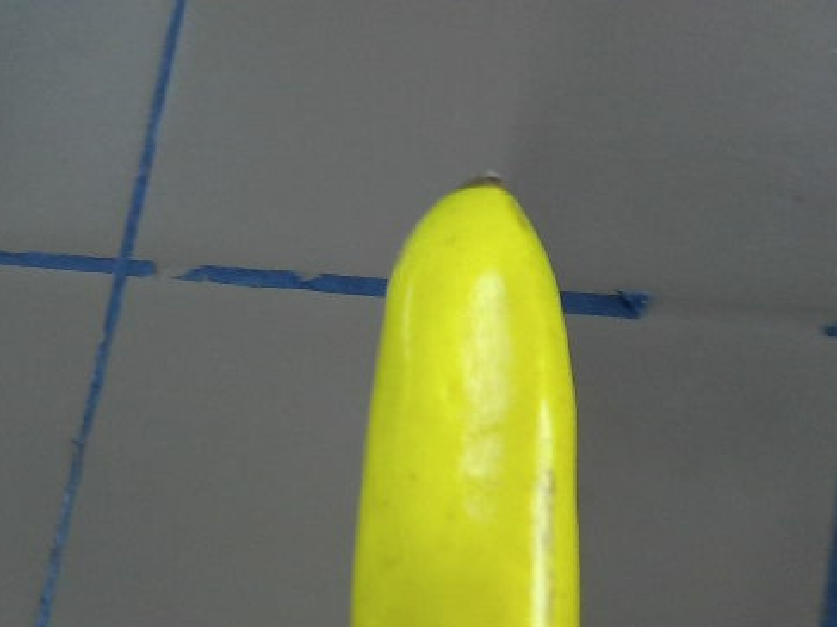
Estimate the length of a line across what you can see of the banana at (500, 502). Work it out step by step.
True size ≈ 4.1 cm
Endpoints: (360, 502), (576, 502)
Size in the image = 576 - 360 = 216 px
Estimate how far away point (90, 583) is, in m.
0.457
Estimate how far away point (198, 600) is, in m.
0.425
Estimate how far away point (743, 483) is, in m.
0.326
